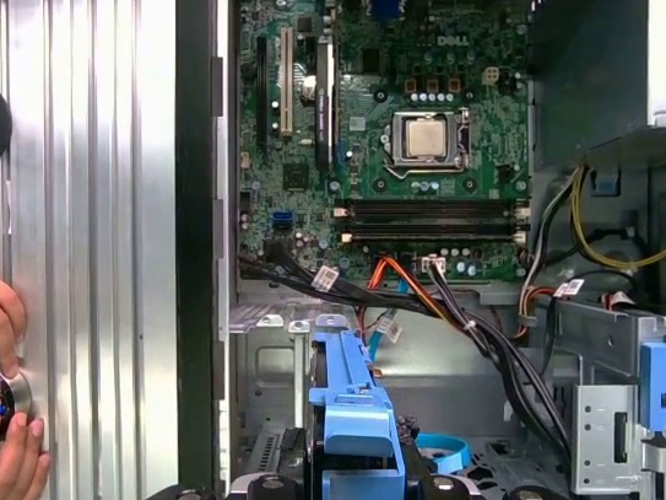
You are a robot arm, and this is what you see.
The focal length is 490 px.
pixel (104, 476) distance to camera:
42.8 centimeters
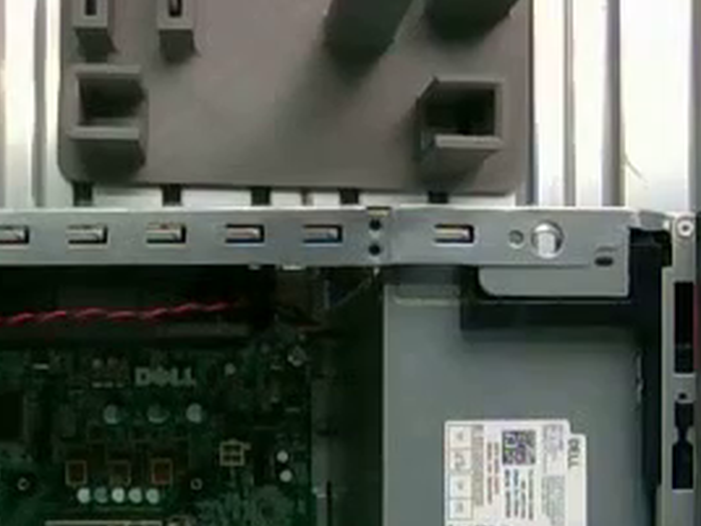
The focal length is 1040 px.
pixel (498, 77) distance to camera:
44.2 centimeters
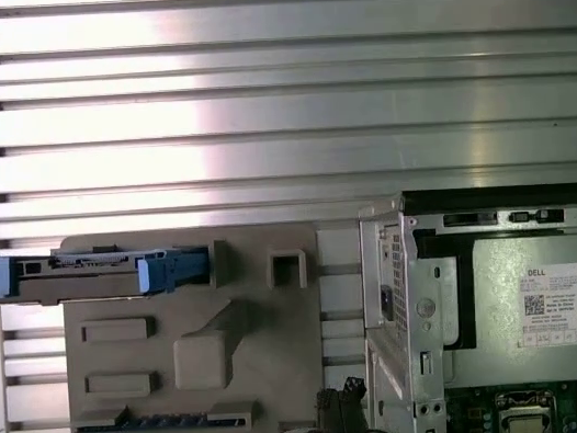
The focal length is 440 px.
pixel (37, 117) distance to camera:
39.0 centimeters
